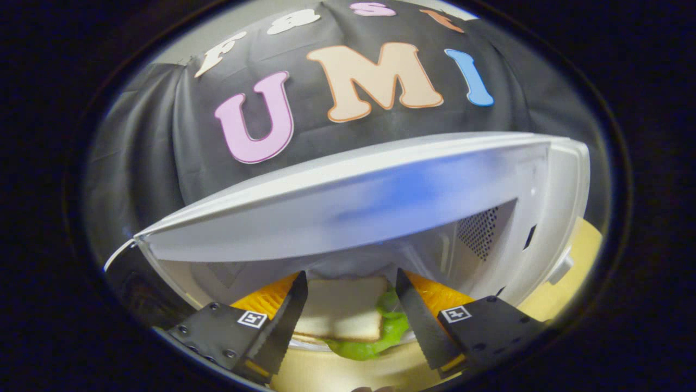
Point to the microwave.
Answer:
[348, 218]

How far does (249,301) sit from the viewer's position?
0.081 metres

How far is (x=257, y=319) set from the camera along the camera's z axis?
0.199ft

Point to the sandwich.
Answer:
[342,316]

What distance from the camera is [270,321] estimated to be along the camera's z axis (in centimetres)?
6.5

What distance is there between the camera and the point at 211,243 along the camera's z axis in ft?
0.228

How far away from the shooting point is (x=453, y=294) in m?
0.086

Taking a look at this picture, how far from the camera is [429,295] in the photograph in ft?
0.298

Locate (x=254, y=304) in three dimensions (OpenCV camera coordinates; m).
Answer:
(-0.060, 0.076, 0.079)

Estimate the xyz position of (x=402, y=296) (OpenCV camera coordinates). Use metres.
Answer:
(0.045, 0.092, 0.119)

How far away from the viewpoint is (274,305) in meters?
0.082

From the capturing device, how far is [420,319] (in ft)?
0.241
